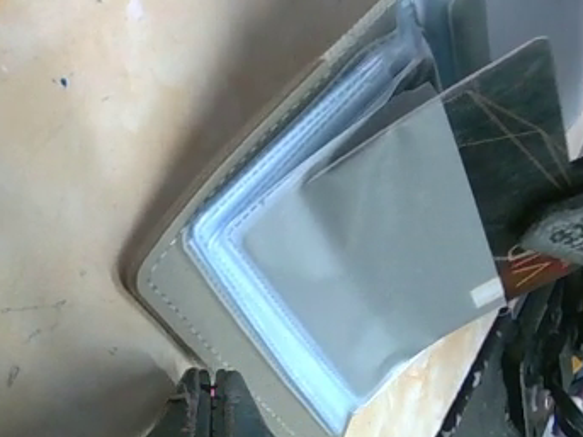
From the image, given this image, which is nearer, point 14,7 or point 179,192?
point 14,7

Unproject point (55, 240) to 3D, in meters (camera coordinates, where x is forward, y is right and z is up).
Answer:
(0.119, -0.039, -0.004)

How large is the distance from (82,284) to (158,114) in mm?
36

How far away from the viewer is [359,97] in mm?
155

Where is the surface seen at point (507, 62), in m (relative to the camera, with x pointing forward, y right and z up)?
(0.153, 0.042, 0.030)

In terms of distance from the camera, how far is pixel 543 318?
1.203 ft

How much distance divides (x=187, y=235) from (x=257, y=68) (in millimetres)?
48

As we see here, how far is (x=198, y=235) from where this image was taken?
13.8 centimetres

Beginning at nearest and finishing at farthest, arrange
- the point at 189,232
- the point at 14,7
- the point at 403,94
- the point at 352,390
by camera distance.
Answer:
the point at 14,7 → the point at 189,232 → the point at 403,94 → the point at 352,390

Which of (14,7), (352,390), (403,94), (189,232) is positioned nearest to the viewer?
(14,7)

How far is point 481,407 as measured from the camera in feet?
1.066

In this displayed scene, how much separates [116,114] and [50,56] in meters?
0.017

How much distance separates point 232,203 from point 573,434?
12.69 inches

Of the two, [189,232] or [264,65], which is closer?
[189,232]

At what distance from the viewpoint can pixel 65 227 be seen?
0.120m

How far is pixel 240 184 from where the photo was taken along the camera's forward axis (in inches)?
5.61

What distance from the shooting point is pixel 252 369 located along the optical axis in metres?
0.160

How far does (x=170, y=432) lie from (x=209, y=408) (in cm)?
1.6

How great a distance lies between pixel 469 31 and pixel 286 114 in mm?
50

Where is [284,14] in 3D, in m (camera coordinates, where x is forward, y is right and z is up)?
(0.176, -0.002, 0.047)

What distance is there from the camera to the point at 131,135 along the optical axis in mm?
133

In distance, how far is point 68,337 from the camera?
0.121 m

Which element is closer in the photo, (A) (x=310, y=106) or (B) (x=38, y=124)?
(B) (x=38, y=124)
